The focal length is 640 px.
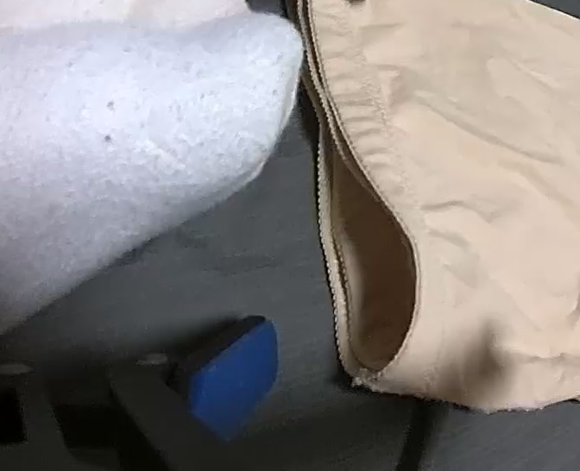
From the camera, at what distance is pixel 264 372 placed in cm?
13.1

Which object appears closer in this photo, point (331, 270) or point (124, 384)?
point (124, 384)

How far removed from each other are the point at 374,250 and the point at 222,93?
76 millimetres

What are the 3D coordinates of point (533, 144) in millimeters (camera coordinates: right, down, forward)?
(92, -35, 231)

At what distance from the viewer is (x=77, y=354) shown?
0.489 ft

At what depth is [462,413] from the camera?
0.18m

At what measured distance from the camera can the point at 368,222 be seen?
18.2cm

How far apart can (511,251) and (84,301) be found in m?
0.14

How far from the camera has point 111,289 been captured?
6.27 inches

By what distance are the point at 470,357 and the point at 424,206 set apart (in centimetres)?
4.8

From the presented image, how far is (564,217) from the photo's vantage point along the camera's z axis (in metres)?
0.22

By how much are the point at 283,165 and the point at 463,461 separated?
10.3 centimetres

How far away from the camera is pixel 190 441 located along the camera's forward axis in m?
0.07

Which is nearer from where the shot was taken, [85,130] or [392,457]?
[85,130]

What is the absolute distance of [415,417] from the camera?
17.5 cm

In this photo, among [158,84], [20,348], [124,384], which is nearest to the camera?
[124,384]

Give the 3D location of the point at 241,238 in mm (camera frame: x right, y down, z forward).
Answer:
(-14, 1, 179)
